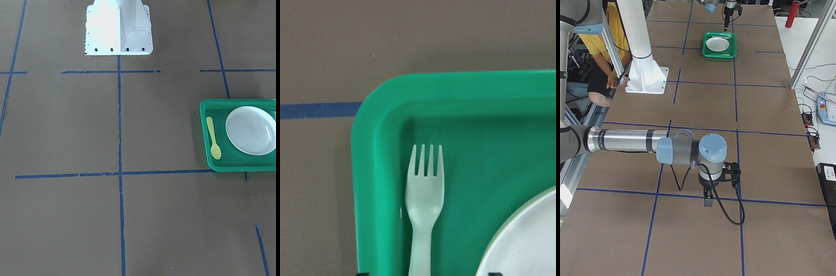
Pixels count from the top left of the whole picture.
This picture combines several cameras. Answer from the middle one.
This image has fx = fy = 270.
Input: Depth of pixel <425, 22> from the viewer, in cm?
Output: 18.8 cm
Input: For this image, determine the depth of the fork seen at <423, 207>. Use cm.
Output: 18.7 cm
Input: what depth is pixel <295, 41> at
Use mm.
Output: 189 mm
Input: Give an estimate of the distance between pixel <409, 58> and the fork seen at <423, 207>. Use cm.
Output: 10.6 cm
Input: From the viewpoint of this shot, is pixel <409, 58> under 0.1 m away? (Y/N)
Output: N
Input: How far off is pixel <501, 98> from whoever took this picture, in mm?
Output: 158 mm
